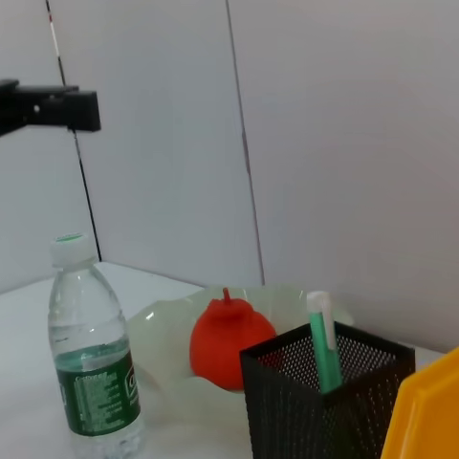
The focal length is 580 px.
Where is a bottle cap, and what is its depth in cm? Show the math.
Position in the image: (71, 249)
Edge pixels: (52, 255), (90, 243)
Size in pixels = sqrt((90 - 52)^2 + (255 - 243)^2) = 40 px
Physical size: about 2.9 cm
Distance from the camera = focal length * physical size / size in pixels = 580 * 2.9 / 40 = 42.0 cm
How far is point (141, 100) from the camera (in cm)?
79.8
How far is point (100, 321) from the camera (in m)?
0.427
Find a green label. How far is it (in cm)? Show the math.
Position in the image: (100, 397)
Edge pixels: (64, 405), (137, 389)
Size in pixels = sqrt((137 - 64)^2 + (405 - 389)^2) = 75 px
Physical size: about 5.6 cm
Distance from the camera = focal length * physical size / size in pixels = 580 * 5.6 / 75 = 43.3 cm
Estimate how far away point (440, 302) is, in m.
0.519
